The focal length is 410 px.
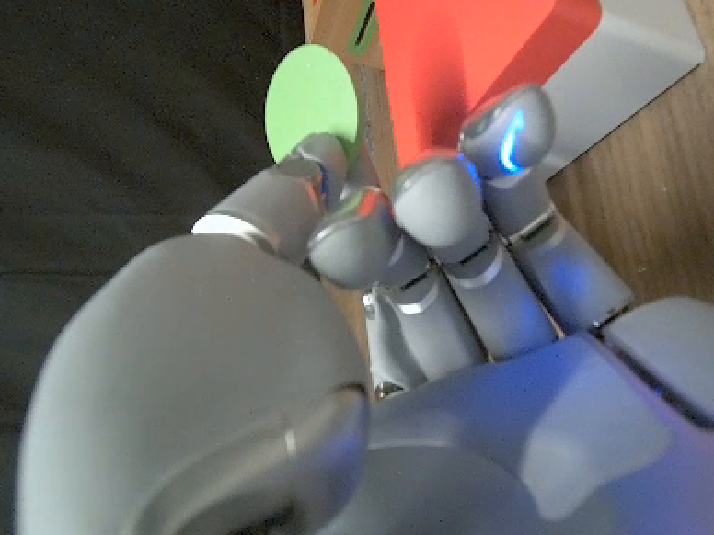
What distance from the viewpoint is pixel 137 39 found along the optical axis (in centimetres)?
73.4

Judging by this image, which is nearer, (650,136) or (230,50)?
(650,136)

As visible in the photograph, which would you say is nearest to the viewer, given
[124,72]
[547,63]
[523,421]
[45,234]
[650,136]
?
[523,421]

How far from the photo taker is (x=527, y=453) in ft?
0.196

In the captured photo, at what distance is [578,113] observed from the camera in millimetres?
164

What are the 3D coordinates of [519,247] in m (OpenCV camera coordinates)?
(0.038, -0.004, 0.090)

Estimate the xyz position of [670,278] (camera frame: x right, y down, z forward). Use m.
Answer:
(0.130, 0.004, 0.155)

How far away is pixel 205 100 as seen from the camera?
742mm

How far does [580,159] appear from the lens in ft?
0.645

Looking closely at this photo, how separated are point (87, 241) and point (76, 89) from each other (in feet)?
0.746

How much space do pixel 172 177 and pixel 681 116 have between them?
69.7cm

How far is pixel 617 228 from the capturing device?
17.8 cm

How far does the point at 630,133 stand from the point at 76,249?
70.5 centimetres

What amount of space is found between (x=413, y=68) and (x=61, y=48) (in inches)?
28.50

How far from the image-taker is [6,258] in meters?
0.621

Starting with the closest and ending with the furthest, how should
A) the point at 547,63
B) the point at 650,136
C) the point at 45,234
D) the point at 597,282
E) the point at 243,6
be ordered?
the point at 597,282
the point at 547,63
the point at 650,136
the point at 45,234
the point at 243,6

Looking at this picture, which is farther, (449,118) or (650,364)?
(449,118)

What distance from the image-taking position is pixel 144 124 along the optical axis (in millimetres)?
706

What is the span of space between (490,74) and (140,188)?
66.0cm

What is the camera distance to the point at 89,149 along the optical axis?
0.676 m

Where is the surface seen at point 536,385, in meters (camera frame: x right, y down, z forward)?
(0.031, 0.019, 0.068)

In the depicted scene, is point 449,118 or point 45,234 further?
point 45,234

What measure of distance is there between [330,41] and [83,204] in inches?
18.55
